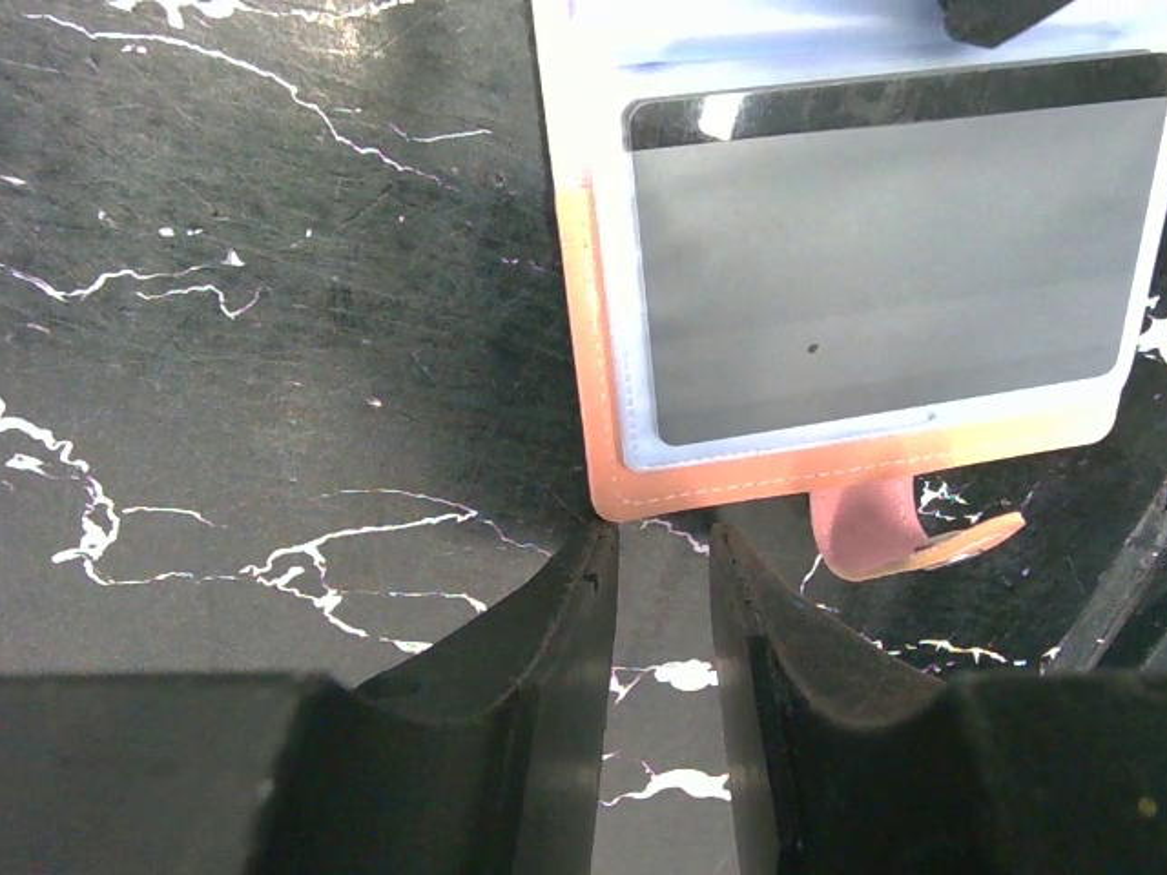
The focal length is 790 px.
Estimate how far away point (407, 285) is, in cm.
12.2
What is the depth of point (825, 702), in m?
0.07
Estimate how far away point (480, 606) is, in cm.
15.2
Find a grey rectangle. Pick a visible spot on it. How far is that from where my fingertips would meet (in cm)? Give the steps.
Where the fingertips would meet: pixel (656, 539), depth: about 14.9 cm
Grey rectangle: pixel (890, 265), depth: about 12.8 cm
Ahead = object depth - fingertip depth = 12.8 - 14.9 = -2.1 cm
Right of the fingertips: about 3.8 cm
Down from the fingertips: about -4.7 cm
Total distance = sqrt(ahead^2 + right^2 + down^2) = sqrt((-2.1)^2 + 3.8^2 + (-4.7)^2) = 6.4 cm
